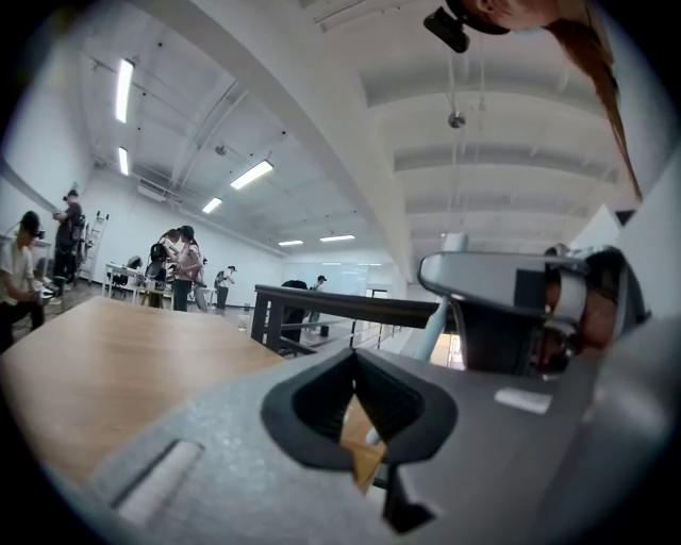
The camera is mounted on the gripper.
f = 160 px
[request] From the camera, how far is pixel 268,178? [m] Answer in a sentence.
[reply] The camera is separated from pixel 268,178 by 3.138 metres.
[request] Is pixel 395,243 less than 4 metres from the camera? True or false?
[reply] True
